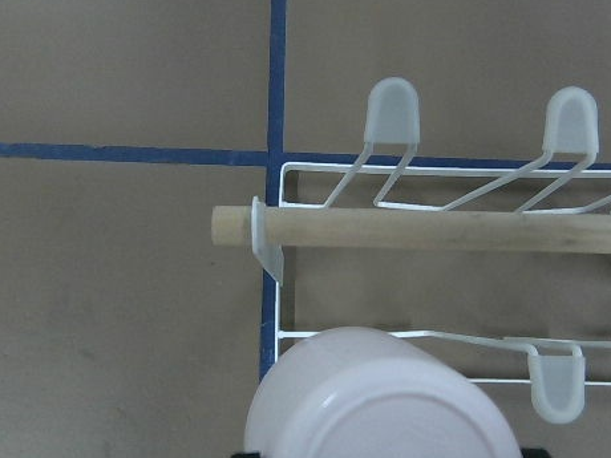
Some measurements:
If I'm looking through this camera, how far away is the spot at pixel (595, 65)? about 39.7 cm
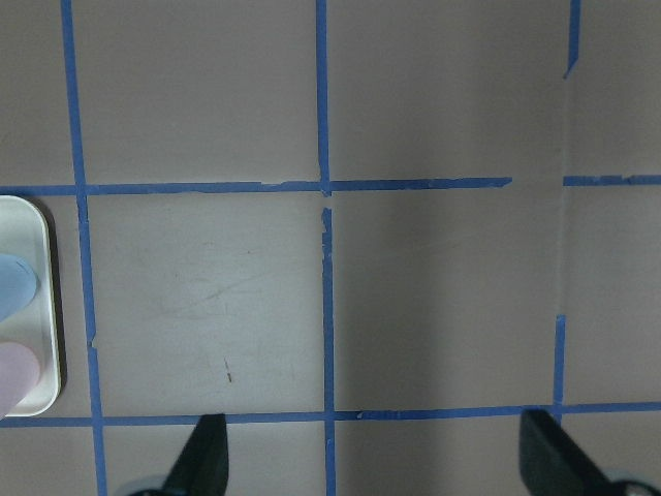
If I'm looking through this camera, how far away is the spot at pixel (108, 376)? about 49.2 cm
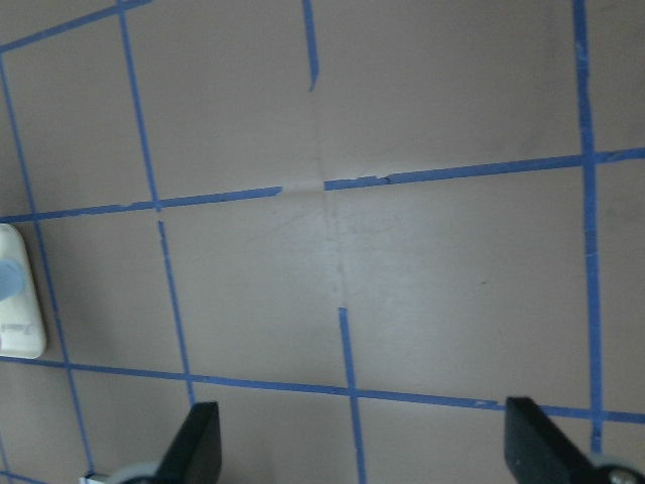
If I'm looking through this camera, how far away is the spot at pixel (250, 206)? about 54.6 cm
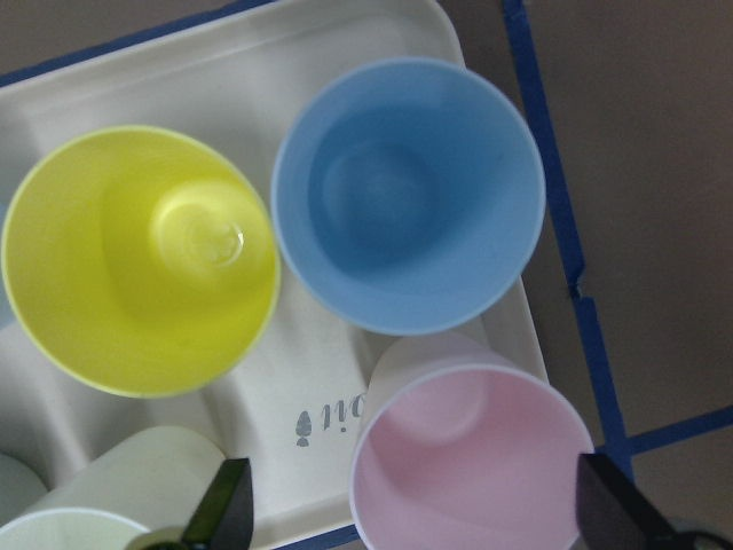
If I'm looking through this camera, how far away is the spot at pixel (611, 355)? about 24.9 cm
